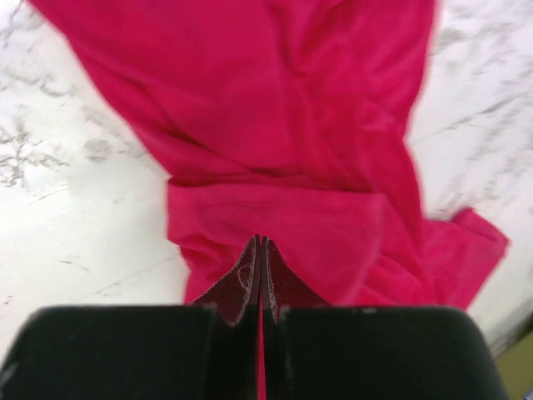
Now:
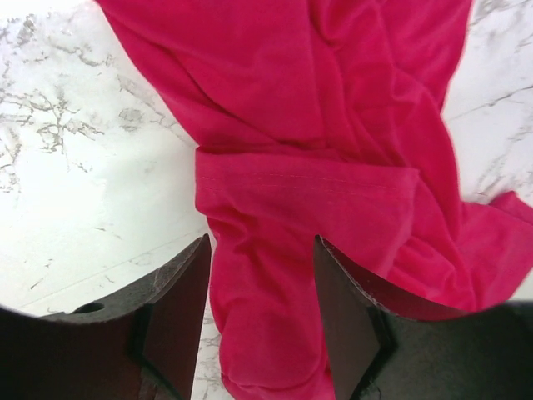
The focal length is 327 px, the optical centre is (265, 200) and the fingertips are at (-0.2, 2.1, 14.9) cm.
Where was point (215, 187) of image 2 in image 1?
[187, 218]
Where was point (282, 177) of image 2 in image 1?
[254, 206]
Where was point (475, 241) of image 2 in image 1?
[438, 256]
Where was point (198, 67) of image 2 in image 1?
[168, 101]
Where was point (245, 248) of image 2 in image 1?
[217, 275]
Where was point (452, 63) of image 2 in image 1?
[414, 93]
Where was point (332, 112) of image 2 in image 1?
[303, 140]
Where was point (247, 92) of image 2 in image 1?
[219, 124]
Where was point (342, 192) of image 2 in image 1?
[313, 219]
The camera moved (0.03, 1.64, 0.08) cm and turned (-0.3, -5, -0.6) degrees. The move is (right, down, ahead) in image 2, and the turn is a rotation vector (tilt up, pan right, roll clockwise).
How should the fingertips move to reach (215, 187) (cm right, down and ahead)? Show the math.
Match in image 1: (187, 218)
Lens distortion: small
Without the rotation = (187, 218) rotated by (0.3, 5, 0.6) degrees = (216, 215)
Disparity in y = 215 − 187 = 28 px
Pixels from centre = 215 − 200 = 15 px
Depth = (focal length × move down − pixels from centre × move ahead) / disparity = (327 × 1.64 − 15 × 0.08) / 28 = (536.28 − 1.2) / 28 = 535.08 / 28 = 19.1 cm
Right of the camera = (x − centre x) × depth / focal length = (215 − 265) × 19.1 / 327 = -2.9 cm
Down from the camera = (y − centre y) × depth / focal length = (187 − 200) × 19.1 / 327 = -0.8 cm
From the fingertips = (right, down, depth) − fingertips = (-2.9, -0.8, 19.1) − (-0.2, 2.1, 14.9) = (-2.7, -2.9, 4.2) cm
Would closing now pinch that exact spot? no
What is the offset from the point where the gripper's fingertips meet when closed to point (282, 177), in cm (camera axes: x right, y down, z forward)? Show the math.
Match in image 1: (254, 206)
Lens distortion: small
Without the rotation = (254, 206) rotated by (0.3, 5, 0.6) degrees = (283, 204)
Disparity in y = 204 − 177 = 27 px
Pixels from centre = 204 − 200 = 4 px
Depth = (focal length × move down − pixels from centre × move ahead) / disparity = (327 × 1.64 − 4 × 0.08) / 27 = (536.28 − 0.32) / 27 = 535.96 / 27 = 19.9 cm
Right of the camera = (x − centre x) × depth / focal length = (282 − 265) × 19.9 / 327 = 1.0 cm
Down from the camera = (y − centre y) × depth / focal length = (177 − 200) × 19.9 / 327 = -1.4 cm
From the fingertips = (right, down, depth) − fingertips = (1.0, -1.4, 19.9) − (-0.2, 2.1, 14.9) = (1.2, -3.5, 5.0) cm
Would closing now pinch that exact spot? no
